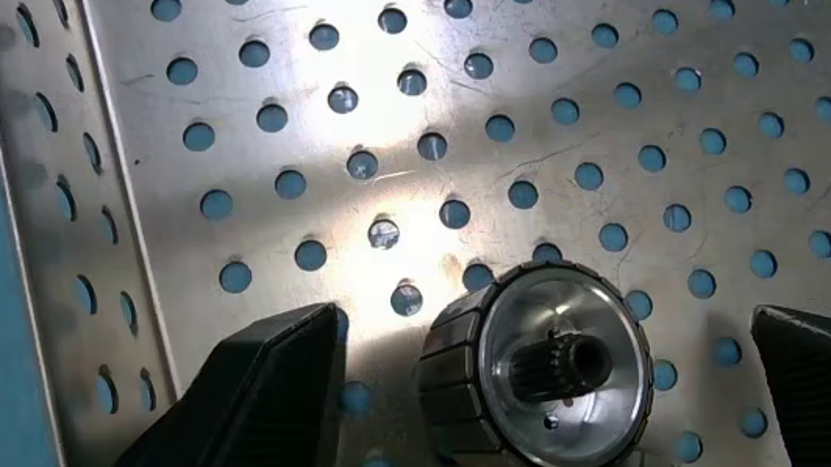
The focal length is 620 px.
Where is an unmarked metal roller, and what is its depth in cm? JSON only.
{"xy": [536, 369], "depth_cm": 8.9}
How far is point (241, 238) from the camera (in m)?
0.114
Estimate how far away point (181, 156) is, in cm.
11.6
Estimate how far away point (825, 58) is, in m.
0.140
